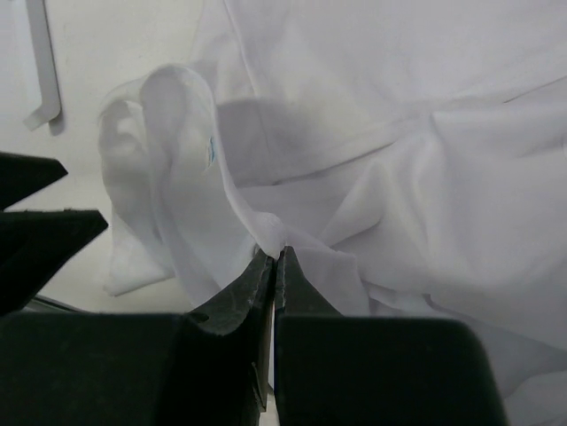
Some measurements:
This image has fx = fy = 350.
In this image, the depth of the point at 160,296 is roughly 0.318 m.
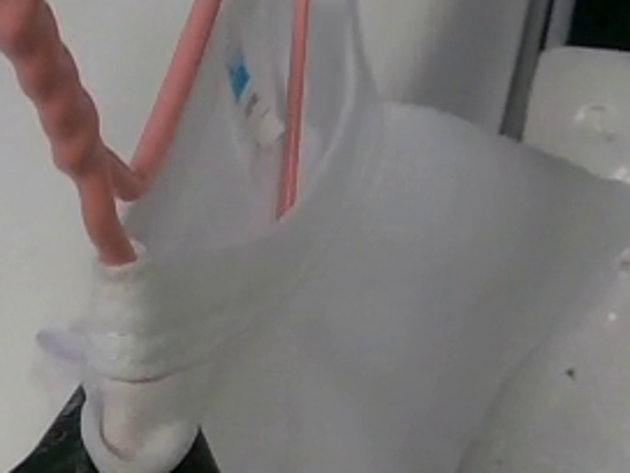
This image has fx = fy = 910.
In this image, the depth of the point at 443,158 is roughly 0.455 m.
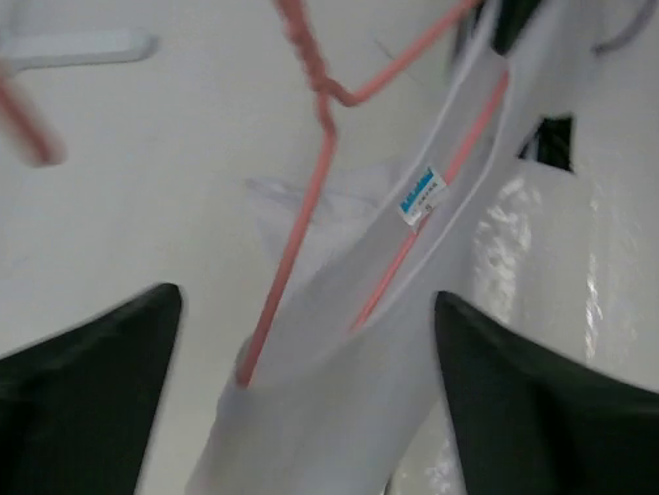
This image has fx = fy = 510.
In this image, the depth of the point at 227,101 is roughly 0.567 m.
